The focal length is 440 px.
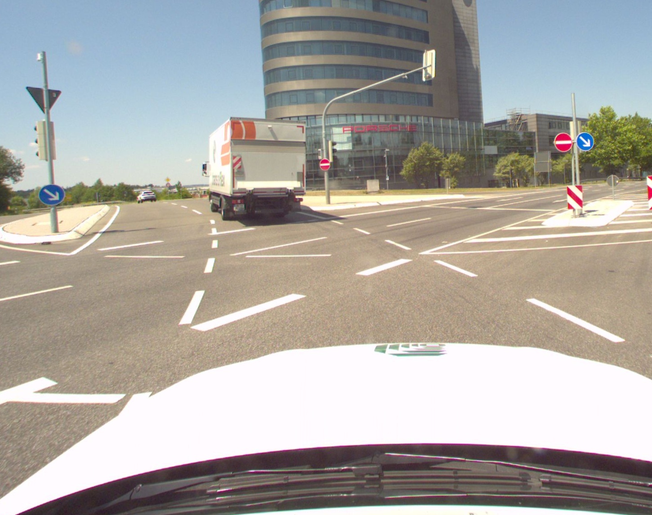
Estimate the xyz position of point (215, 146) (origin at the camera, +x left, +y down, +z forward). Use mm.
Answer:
(4608, -4761, 19359)

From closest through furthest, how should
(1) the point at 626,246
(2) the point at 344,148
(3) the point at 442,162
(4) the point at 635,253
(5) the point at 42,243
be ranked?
(4) the point at 635,253 → (1) the point at 626,246 → (5) the point at 42,243 → (3) the point at 442,162 → (2) the point at 344,148

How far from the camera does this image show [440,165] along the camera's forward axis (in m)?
50.0

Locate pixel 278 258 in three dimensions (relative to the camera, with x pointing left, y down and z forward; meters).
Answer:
(0.88, -0.01, 9.34)

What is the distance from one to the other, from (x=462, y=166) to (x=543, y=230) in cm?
4406

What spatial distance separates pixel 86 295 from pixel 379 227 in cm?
883

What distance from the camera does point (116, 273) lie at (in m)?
8.75

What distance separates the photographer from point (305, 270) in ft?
26.1

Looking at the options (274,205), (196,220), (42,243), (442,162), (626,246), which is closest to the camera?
(626,246)

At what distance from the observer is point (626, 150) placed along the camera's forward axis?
6740 cm

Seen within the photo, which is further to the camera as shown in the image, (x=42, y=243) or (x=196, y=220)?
(x=196, y=220)

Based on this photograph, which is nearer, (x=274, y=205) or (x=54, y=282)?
(x=54, y=282)

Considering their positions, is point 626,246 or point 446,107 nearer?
point 626,246

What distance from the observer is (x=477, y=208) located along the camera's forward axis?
20.7m

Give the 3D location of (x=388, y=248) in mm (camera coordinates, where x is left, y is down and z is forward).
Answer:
(-1478, -216, 10058)

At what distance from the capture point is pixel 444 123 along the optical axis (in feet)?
233

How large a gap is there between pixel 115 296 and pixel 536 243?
8.29 meters

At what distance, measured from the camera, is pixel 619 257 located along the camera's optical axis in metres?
7.36

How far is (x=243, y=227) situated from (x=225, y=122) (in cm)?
351

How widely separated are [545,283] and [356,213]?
13.7 meters

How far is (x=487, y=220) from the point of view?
14.9m

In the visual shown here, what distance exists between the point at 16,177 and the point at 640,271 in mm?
93679

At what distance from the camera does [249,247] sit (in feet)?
36.1
